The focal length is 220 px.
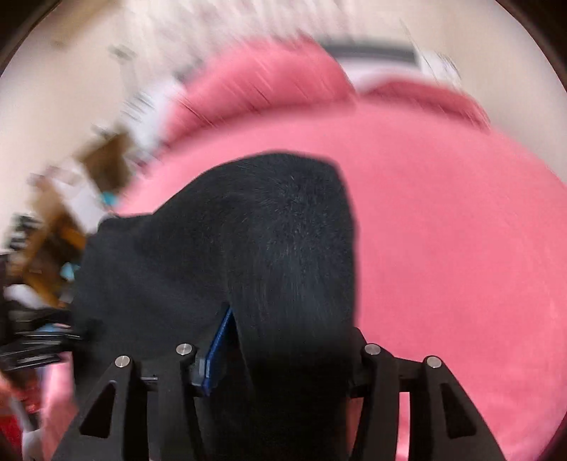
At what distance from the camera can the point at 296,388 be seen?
0.246ft

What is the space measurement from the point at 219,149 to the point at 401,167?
0.59m

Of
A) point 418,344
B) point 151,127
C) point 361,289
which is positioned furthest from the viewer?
point 151,127

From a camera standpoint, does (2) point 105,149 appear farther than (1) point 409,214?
Yes

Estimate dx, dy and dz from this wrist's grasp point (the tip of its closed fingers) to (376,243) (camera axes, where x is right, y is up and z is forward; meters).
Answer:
(0.141, 0.040, 0.171)

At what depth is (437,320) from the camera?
20.3 cm

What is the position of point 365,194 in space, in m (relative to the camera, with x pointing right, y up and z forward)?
(0.163, 0.097, 0.384)

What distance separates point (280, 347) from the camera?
81 millimetres

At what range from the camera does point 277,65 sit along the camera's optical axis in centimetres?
67.8

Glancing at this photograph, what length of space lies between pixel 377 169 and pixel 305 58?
0.71 m

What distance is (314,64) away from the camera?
0.69 meters

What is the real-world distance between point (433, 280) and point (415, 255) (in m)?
0.05

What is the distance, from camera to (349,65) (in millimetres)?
1090

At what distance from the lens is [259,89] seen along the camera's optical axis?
673mm

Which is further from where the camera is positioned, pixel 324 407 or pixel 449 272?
pixel 449 272

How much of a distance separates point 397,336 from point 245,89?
87.8 cm

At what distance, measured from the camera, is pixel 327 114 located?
72.4cm

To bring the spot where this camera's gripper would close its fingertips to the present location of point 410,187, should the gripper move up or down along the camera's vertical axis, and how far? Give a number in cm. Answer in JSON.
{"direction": "up", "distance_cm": 15.6}

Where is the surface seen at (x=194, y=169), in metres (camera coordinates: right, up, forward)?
(-0.267, 0.239, 0.620)

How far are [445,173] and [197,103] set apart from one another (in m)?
0.86

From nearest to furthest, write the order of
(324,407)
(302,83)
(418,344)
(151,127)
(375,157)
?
(324,407) < (418,344) < (375,157) < (302,83) < (151,127)

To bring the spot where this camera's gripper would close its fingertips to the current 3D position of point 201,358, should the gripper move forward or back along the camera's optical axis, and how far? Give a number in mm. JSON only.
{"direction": "back", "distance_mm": 61}

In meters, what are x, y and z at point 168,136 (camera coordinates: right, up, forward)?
(-0.450, 0.443, 0.724)

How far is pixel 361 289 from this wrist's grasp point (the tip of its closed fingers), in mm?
163

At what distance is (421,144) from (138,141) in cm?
192.5

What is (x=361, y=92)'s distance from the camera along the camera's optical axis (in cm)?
91.2
